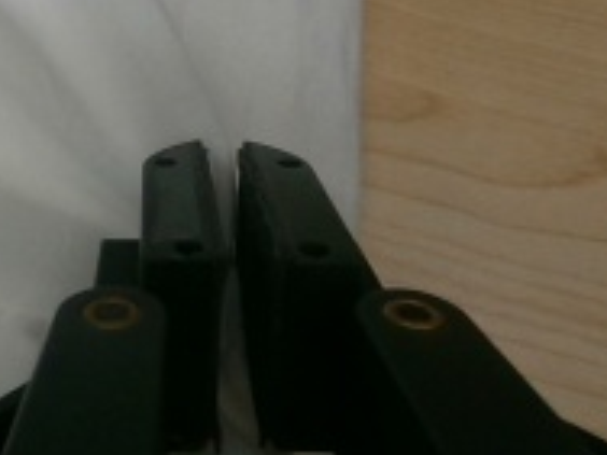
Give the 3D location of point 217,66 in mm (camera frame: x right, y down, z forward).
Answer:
(-16, -31, 132)

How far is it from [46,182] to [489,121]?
88 millimetres

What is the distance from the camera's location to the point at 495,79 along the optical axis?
15.4cm

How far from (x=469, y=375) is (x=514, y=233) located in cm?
7.8

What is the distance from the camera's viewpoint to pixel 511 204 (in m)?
0.143

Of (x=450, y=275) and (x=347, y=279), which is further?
(x=450, y=275)

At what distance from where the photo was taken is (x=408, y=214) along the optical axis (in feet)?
0.452

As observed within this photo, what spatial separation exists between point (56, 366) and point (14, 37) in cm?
8.3

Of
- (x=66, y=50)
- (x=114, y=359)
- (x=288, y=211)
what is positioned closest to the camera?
(x=114, y=359)

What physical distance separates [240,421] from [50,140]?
57 mm

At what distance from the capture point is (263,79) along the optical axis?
0.436 ft

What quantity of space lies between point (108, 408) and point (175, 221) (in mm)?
29

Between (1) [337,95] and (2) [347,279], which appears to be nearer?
(2) [347,279]

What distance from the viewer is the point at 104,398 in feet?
0.195

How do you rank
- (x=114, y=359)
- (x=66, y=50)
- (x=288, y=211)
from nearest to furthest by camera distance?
(x=114, y=359) → (x=288, y=211) → (x=66, y=50)

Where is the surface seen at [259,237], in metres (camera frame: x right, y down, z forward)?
(-0.006, 0.001, 0.087)

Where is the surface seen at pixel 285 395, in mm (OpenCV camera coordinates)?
(-2, 19, 82)

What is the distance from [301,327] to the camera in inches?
3.13

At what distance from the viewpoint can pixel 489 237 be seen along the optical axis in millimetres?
139

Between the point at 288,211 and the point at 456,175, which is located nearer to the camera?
the point at 288,211

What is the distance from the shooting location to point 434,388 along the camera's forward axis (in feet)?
0.214

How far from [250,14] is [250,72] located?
15 millimetres

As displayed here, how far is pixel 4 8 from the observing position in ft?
0.407
